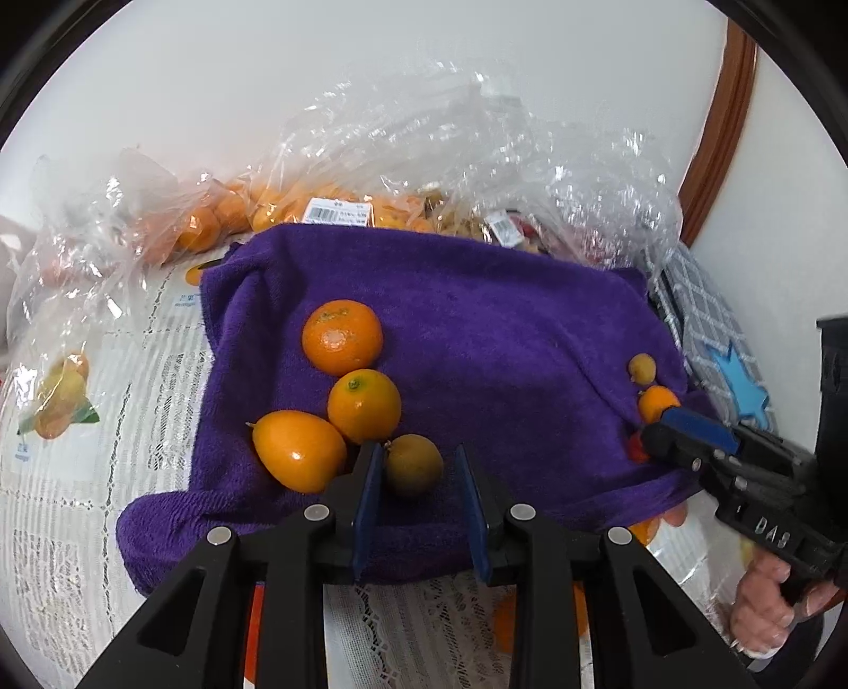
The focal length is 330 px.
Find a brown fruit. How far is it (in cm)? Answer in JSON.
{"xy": [412, 465], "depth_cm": 12.5}
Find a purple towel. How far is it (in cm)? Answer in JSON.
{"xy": [477, 329], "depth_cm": 22.2}
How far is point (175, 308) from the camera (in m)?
0.18
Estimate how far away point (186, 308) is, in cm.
18.2
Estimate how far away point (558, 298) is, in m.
0.27
